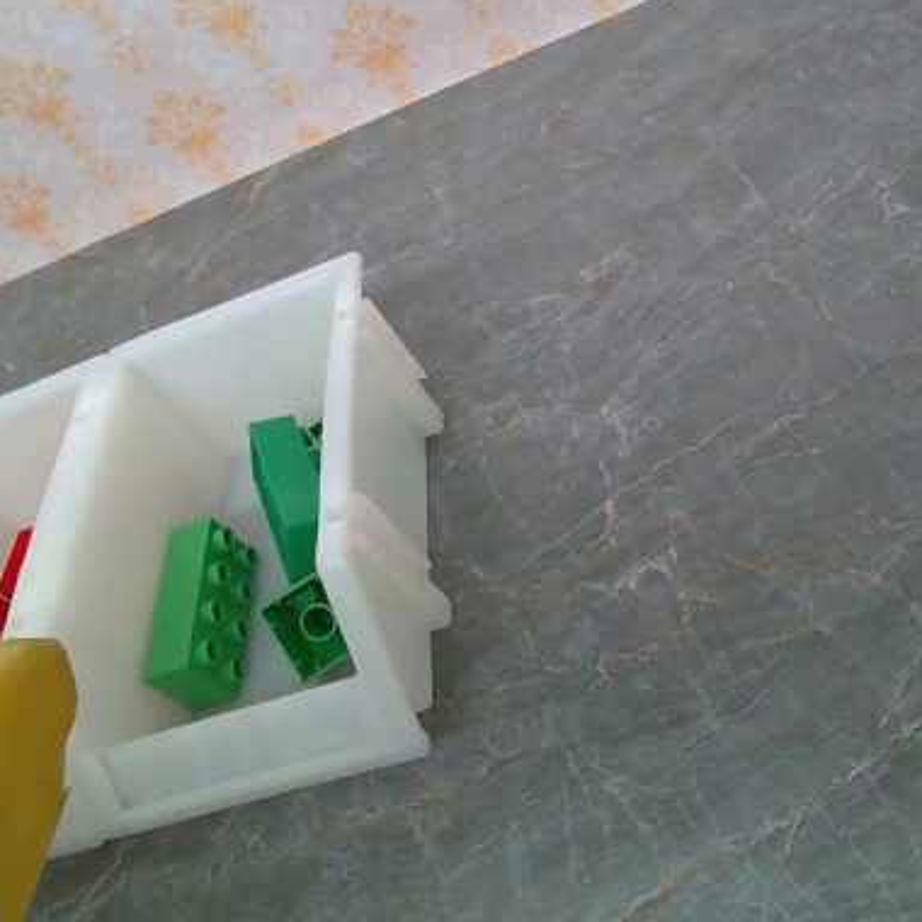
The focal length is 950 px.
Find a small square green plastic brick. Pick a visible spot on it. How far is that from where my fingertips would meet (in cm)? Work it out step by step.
Where the fingertips would meet: at (554, 688), depth ≈ 9.3 cm
Small square green plastic brick: at (197, 636), depth ≈ 34.0 cm
Ahead = object depth - fingertip depth = 34.0 - 9.3 = 24.7 cm
Right of the fingertips ≈ -12.8 cm
Down from the fingertips ≈ 7.5 cm
Distance = √(ahead² + right² + down²) = √(24.7² + (-12.8)² + 7.5²) = 28.8 cm
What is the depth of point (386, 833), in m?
0.300
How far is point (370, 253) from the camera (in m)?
0.512
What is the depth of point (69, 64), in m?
0.594
